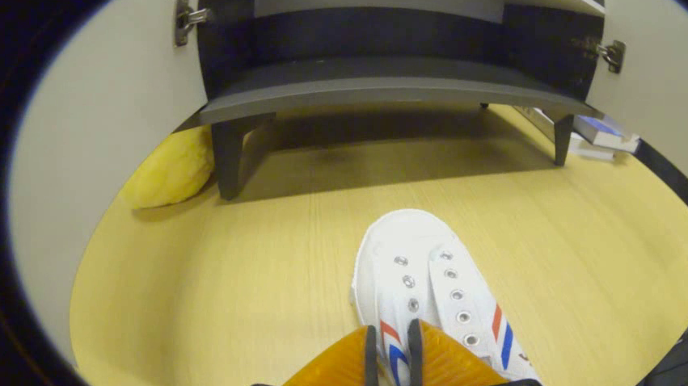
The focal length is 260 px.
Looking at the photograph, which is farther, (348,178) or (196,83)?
(348,178)

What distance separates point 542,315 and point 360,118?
1.385 feet

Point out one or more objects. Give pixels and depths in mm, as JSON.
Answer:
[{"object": "white shoe", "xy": [434, 291], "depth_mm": 152}, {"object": "floor", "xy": [238, 268], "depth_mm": 225}]

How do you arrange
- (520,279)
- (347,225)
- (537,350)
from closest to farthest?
(537,350), (520,279), (347,225)

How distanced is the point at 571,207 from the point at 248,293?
38.9cm

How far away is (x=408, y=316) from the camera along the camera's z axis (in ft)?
0.467

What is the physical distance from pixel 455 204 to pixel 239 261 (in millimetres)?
235

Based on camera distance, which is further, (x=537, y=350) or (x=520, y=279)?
(x=520, y=279)

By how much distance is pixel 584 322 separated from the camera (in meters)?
0.127

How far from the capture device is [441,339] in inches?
4.12

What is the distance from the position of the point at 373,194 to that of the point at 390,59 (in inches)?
9.60

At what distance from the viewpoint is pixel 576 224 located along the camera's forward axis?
0.216 m

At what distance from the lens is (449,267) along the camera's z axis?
0.166 metres

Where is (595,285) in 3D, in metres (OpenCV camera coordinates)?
(0.250, 0.106, 0.151)

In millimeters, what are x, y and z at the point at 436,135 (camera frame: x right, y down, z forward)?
(144, -107, 384)

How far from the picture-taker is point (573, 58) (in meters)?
0.215

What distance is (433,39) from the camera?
39.7 cm

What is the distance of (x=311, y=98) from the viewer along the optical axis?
206 mm
